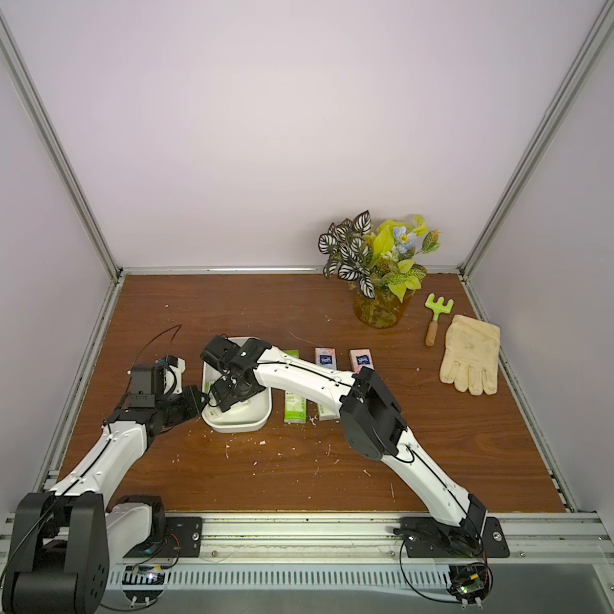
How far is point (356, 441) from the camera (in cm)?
59.4
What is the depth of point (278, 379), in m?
0.653
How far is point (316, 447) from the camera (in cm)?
86.7
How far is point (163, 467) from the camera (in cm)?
84.5
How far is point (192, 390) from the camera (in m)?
0.791
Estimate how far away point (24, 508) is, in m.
0.423
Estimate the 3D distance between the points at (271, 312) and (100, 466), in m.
0.701
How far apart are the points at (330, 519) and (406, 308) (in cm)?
59.7
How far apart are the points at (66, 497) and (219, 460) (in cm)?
45.1
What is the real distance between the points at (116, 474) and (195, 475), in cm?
35.0
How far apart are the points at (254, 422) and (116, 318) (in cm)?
56.4
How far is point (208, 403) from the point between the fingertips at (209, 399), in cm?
2.3
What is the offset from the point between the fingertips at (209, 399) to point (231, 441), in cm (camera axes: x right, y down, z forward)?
5.4, 9.8, -0.6
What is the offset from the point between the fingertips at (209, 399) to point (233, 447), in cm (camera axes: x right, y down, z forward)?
5.9, 11.0, -1.4
